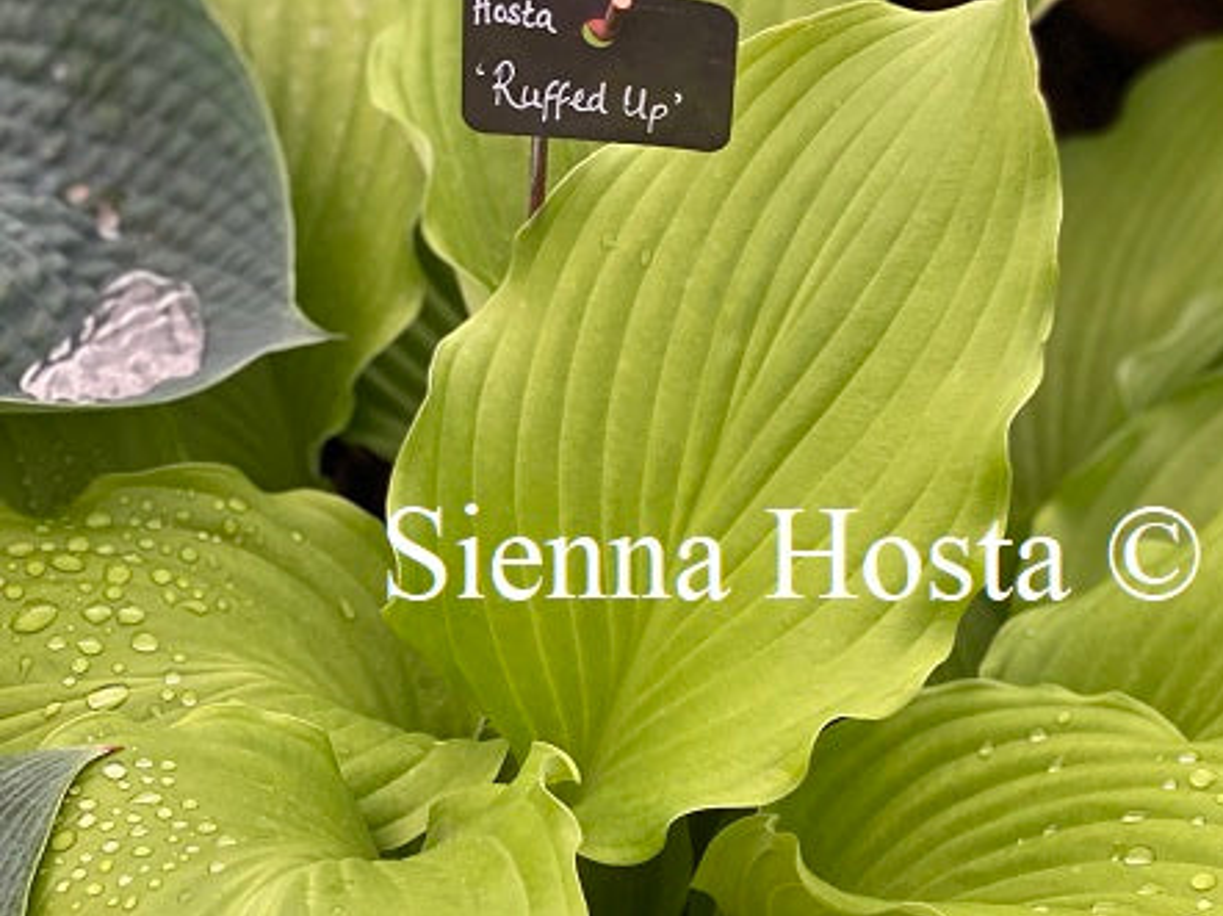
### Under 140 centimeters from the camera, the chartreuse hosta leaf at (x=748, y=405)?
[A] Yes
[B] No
A

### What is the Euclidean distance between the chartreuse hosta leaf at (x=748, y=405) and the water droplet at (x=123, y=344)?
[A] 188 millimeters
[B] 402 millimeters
A

